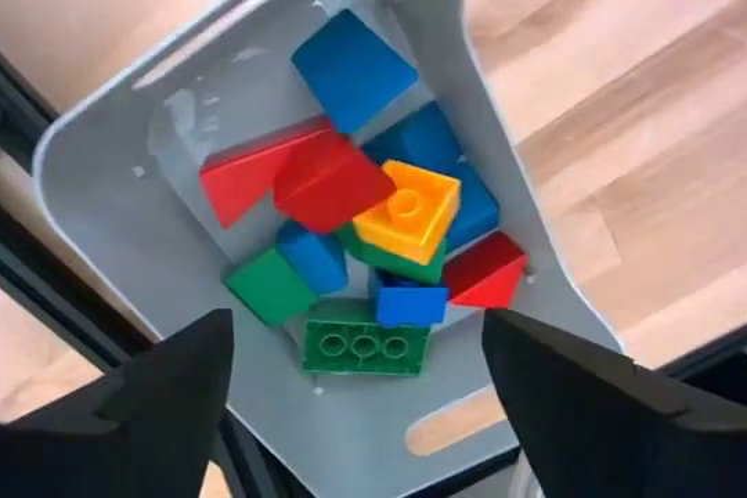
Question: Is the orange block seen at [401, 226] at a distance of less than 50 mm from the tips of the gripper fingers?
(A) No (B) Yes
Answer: A

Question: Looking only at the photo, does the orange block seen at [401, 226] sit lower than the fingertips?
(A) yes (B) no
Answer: B

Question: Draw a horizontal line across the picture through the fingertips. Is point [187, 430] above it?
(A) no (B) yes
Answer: A

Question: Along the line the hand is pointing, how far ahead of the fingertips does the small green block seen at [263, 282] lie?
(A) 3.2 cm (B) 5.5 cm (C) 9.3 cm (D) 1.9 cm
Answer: C

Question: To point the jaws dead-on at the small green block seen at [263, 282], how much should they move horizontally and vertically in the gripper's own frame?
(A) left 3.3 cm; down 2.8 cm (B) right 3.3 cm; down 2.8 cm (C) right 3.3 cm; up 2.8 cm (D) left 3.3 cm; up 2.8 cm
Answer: A

